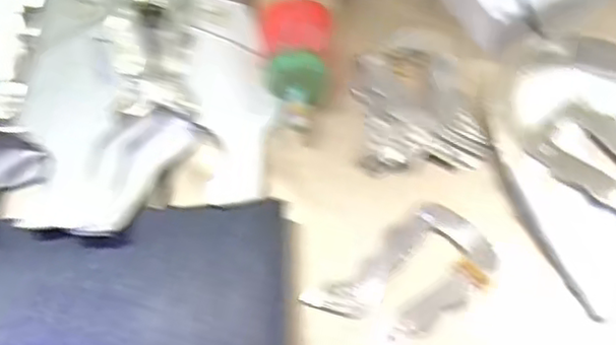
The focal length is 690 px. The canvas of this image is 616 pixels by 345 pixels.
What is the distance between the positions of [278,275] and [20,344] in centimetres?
15.1

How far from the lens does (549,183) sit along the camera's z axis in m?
0.44

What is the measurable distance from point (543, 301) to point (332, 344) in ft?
0.42

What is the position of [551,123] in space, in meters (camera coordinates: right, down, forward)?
(0.167, -0.034, 0.467)

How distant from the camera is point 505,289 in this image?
0.42 meters

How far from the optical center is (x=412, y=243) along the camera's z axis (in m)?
0.43

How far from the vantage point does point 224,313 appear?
0.40m

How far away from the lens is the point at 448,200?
448 mm

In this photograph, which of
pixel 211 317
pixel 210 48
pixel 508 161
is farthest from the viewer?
pixel 210 48

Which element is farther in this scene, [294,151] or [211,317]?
[294,151]

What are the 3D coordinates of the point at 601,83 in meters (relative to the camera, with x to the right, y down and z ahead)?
(0.203, -0.061, 0.471)

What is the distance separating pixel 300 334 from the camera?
0.41m

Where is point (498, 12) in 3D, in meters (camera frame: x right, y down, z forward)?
(0.135, -0.113, 0.483)

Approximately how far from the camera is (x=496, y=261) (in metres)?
0.42

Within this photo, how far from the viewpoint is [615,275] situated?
1.343 ft

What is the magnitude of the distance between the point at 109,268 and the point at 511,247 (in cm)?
24.7

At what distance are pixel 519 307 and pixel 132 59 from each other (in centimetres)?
31.0

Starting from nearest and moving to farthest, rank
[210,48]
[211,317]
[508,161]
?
[211,317], [508,161], [210,48]

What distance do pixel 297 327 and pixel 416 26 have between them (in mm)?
244

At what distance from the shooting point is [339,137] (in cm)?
47.3

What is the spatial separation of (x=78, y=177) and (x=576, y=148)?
13.04 inches

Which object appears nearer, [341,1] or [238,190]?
[238,190]

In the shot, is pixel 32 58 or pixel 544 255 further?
pixel 32 58
